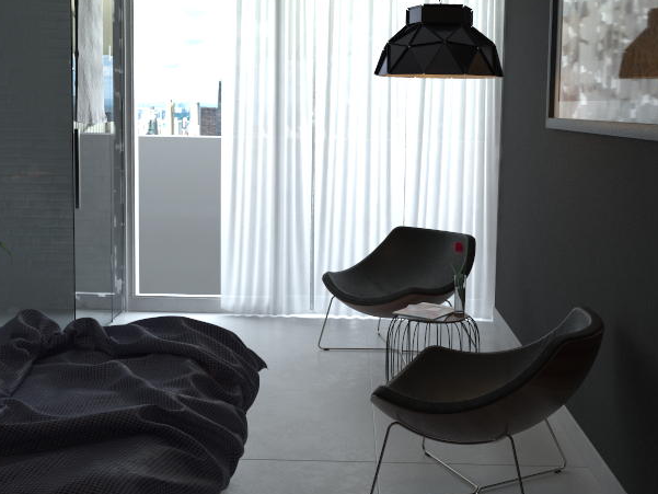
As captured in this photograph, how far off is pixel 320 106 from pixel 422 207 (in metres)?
0.95

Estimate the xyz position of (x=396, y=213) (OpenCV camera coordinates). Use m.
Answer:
(0.45, -0.23, 6.45)

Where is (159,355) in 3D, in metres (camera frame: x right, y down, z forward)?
(-0.57, 0.36, 3.25)

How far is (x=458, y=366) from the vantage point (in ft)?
12.8

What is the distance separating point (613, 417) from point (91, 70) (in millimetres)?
3564

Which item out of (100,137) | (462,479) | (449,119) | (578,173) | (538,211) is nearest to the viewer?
(462,479)

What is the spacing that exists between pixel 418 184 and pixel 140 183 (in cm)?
188

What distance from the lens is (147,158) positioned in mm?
6553

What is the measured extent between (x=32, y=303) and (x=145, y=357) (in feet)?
7.97

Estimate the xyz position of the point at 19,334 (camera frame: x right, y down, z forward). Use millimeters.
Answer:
(-1090, 307, 3422)

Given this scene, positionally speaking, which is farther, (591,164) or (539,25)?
(539,25)

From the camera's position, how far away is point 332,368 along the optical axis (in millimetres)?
5295

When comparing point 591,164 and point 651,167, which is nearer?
point 651,167

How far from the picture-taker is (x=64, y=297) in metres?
5.42

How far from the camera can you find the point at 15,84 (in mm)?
5251

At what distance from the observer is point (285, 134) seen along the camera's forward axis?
641cm

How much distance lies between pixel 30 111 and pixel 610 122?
3.19 meters

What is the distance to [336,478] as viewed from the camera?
12.3 ft

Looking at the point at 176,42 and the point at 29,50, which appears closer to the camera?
the point at 29,50

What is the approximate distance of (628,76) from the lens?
11.2 ft

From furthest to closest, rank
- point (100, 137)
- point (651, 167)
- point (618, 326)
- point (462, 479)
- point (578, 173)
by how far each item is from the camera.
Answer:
point (100, 137) → point (578, 173) → point (462, 479) → point (618, 326) → point (651, 167)

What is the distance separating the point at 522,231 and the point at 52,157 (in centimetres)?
266

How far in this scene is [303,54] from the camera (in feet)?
20.6
